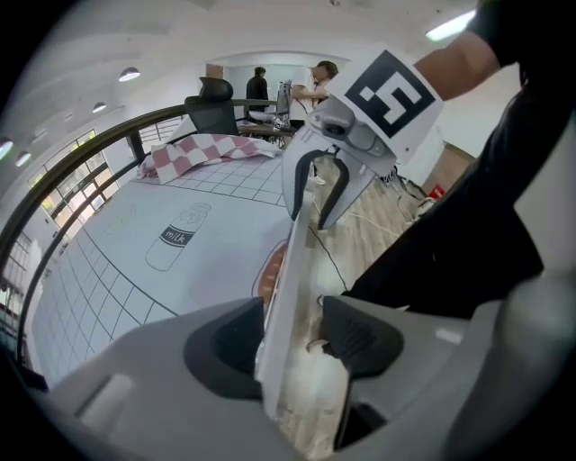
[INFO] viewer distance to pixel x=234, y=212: 31 cm.
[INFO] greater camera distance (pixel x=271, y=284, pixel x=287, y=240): Pixel x=287, y=240.
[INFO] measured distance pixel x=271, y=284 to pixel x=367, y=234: 144 cm.
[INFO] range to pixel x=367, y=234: 136 cm.
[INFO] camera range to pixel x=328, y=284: 98 cm.
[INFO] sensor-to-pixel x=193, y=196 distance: 33 cm.
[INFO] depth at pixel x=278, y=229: 29 cm.
